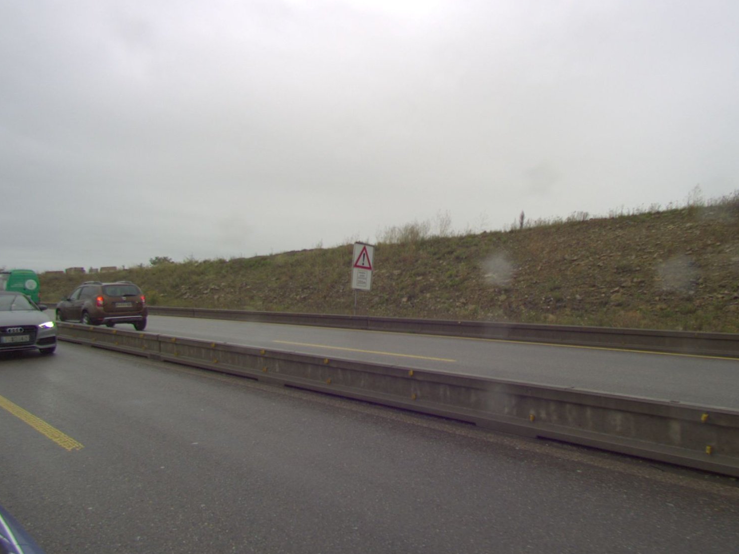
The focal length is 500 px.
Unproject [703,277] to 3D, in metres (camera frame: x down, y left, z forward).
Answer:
(0.00, -12.24, 17.60)

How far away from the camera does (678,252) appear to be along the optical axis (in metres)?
19.4

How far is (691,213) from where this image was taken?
2228 centimetres

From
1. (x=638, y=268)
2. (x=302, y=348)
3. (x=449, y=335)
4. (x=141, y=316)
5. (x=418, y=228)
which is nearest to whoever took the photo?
(x=302, y=348)

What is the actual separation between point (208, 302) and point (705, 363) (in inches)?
1203

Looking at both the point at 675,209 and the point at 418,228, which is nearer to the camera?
the point at 675,209

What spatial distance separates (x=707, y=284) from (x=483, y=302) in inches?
341

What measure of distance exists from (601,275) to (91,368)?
1829 cm

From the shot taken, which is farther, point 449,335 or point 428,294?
point 428,294

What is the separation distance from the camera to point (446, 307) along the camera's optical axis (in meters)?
22.4

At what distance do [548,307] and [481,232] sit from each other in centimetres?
1158

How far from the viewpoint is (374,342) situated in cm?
1322

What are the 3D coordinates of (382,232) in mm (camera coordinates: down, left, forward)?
(-2868, -868, 32699)

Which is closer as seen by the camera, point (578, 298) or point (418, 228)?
point (578, 298)

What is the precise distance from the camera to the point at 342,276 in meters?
31.8

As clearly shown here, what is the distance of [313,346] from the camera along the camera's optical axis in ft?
41.6

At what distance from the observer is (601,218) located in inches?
1020

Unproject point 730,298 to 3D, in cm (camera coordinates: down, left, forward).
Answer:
(69, -1180, 1565)

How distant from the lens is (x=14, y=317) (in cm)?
1160

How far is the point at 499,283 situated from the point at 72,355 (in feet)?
56.3

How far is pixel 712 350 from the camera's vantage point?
998cm

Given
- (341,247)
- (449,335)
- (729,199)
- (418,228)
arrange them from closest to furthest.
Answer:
(449,335) → (729,199) → (418,228) → (341,247)

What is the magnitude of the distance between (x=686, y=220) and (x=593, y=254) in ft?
14.8
